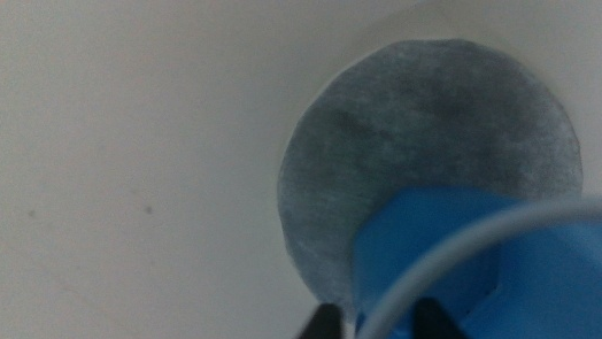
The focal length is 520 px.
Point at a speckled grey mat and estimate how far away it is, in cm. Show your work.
Position in the image: (421, 137)
Edges: (281, 223), (544, 86)
Size in pixels = √((544 - 281)² + (223 - 86)²) = 297 px
Actual size ≈ 8.4 cm
Depth = focal length × actual size / size in pixels = 520 × 8.4 / 297 = 14.7 cm
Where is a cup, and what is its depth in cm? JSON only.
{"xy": [570, 310], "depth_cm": 16.7}
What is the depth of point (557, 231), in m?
0.161
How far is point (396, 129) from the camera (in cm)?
14.2
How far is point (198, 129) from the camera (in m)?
0.143
